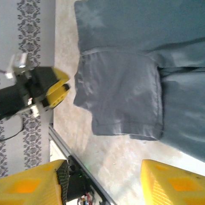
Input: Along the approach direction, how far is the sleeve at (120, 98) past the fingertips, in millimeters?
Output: 222 mm
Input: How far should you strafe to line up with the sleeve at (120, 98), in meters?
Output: right by 0.033 m
